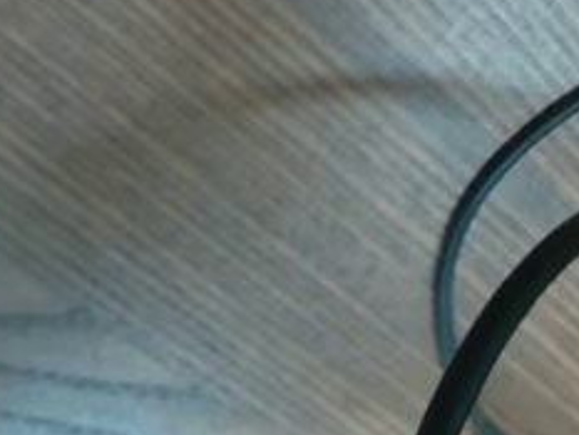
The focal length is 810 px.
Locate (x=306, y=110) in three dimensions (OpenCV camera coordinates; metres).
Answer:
(0.004, -0.024, 0.182)

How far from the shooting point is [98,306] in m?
0.192

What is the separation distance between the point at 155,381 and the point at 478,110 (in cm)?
9.9

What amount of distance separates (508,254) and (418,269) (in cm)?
2.2

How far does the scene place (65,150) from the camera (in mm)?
183

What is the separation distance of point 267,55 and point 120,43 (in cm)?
3.0

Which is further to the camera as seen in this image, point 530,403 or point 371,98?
point 530,403

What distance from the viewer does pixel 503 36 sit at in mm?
178

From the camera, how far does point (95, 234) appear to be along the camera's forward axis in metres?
0.188

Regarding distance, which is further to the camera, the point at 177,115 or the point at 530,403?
the point at 530,403

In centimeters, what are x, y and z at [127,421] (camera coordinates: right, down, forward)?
(-3.8, 4.9, 19.9)

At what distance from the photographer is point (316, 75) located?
0.180 m

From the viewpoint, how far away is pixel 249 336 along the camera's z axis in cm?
19.5

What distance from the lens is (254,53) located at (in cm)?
17.8

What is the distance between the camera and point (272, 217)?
0.615 ft

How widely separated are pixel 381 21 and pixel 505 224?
56 millimetres

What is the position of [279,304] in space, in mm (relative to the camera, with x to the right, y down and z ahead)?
(-2, 21, 193)

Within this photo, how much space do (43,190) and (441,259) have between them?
0.091 metres

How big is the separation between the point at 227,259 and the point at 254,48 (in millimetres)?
48

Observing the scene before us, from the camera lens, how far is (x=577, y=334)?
0.647 ft
